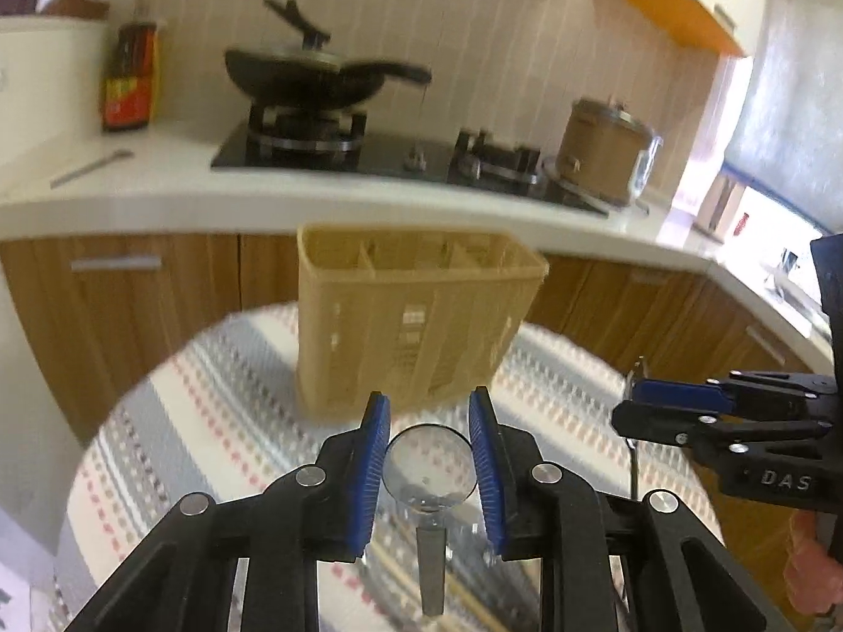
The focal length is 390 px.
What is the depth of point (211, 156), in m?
0.476
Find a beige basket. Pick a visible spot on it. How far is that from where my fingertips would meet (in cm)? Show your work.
Where the fingertips would meet: pixel (430, 408), depth ≈ 13.1 cm
Beige basket: pixel (406, 318), depth ≈ 25.9 cm
Forward = object depth - fingertip depth = 25.9 - 13.1 = 12.8 cm
Right of the fingertips ≈ -1.6 cm
Down from the fingertips ≈ -2.7 cm
Total distance = √(forward² + right² + down²) = √(12.8² + (-1.6)² + (-2.7)²) = 13.2 cm
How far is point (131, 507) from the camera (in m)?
0.183
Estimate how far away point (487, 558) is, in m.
0.232
